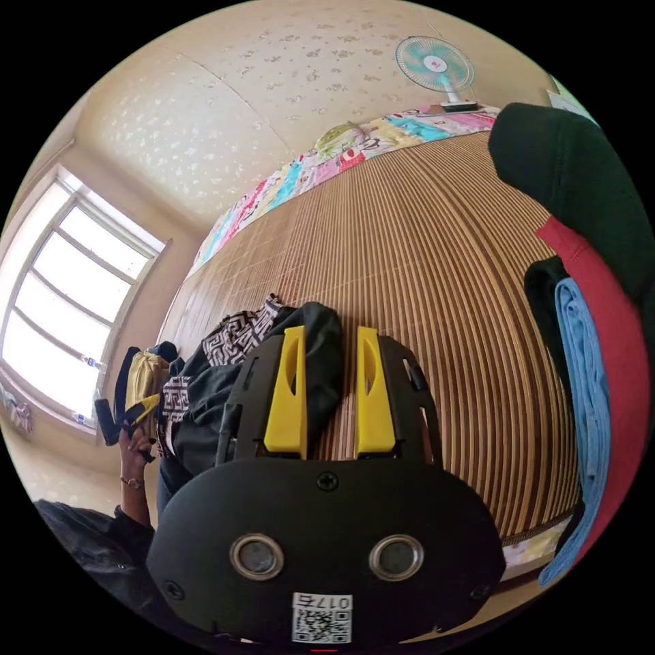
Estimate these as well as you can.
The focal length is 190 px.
distance camera the point at (209, 286)
Answer in inches. Round it.
=> Roughly 27 inches.
distance camera the point at (167, 282)
Answer in inches. Round it.
=> Roughly 56 inches.
distance camera the point at (428, 306)
Answer in inches. Round it.
=> Roughly 8 inches.
distance camera the point at (233, 212)
Answer in inches. Round it.
=> Roughly 48 inches.
distance camera the point at (309, 243)
Answer in inches. Round it.
=> Roughly 16 inches.
distance camera the point at (228, 236)
Answer in inches. Round it.
=> Roughly 36 inches.
I want to know how far the point at (336, 453) is from the camera. Answer in inches. Round it.
=> Roughly 7 inches.
